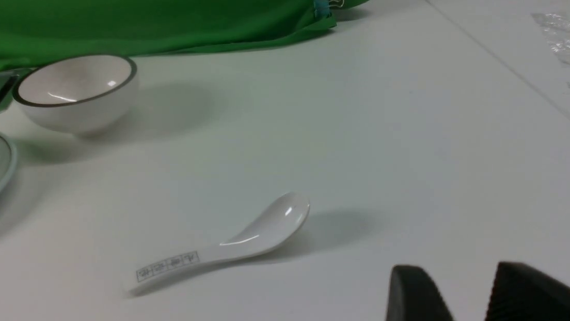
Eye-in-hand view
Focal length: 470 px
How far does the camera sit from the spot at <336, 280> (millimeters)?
Approx. 300 millimeters

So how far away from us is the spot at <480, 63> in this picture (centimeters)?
Approx. 54.1 centimeters

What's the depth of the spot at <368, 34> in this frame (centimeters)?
Approx. 63.8 centimeters

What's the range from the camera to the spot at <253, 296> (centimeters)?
Approx. 29.5 centimeters

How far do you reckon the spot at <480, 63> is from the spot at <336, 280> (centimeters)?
Approx. 36.0 centimeters

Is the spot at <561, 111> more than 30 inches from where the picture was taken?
No

